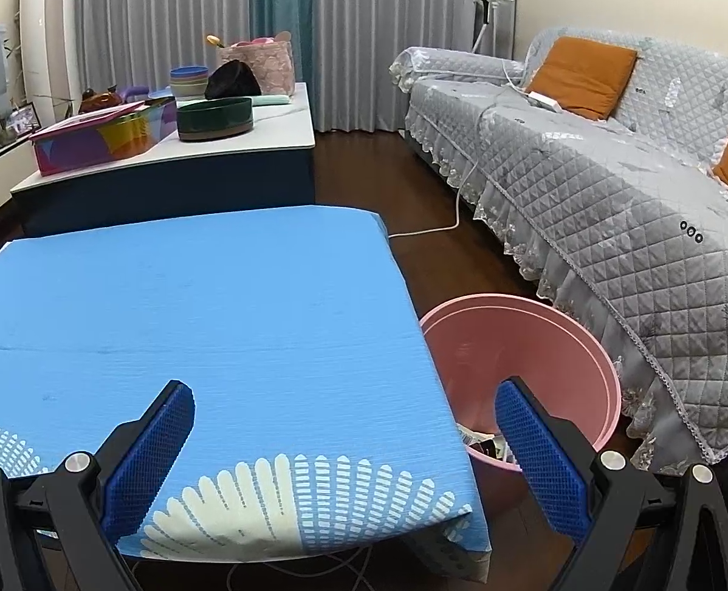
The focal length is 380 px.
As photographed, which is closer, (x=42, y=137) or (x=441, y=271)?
(x=42, y=137)

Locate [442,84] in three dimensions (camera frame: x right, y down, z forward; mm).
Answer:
(368, -949, 1470)

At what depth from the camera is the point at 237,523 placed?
196mm

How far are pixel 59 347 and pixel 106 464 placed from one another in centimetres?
35.2

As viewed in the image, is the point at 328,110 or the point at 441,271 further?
the point at 328,110

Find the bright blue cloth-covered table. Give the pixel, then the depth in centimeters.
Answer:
(198, 309), 36.2 centimeters

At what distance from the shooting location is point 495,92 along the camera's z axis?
1379 millimetres

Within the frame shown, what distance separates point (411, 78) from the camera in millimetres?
1602

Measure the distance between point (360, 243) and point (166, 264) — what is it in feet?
0.83

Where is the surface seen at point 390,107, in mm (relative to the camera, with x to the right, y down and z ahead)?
(183, -1207, 2193)

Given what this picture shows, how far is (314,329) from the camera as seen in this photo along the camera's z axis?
350 millimetres

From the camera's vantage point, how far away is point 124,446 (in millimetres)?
70

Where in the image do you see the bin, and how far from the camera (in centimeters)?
[532,345], 45.9 centimeters

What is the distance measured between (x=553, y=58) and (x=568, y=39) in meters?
0.14

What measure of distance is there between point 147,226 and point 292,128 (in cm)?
30.6

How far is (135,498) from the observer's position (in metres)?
0.07

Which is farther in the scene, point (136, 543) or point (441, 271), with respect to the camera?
point (441, 271)

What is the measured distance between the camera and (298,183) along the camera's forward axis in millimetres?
547

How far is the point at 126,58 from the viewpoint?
5.364ft
